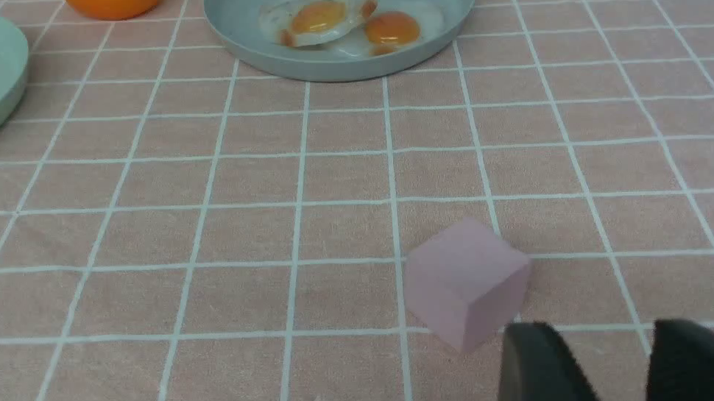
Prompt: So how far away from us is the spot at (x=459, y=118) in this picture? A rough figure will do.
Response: Approx. 383 millimetres.

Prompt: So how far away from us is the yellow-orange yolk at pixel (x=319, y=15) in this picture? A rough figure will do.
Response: Approx. 442 millimetres.

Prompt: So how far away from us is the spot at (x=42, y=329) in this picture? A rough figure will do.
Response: Approx. 283 millimetres.

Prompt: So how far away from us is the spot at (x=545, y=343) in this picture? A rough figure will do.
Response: Approx. 102 millimetres.

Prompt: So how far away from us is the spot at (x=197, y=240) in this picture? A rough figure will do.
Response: Approx. 320 millimetres.

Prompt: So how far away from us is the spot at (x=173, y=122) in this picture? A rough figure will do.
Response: Approx. 390 millimetres.

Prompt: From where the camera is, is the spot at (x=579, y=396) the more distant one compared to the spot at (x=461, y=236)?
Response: No.

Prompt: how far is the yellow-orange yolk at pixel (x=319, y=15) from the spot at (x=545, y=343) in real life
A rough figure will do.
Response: Approx. 373 millimetres.

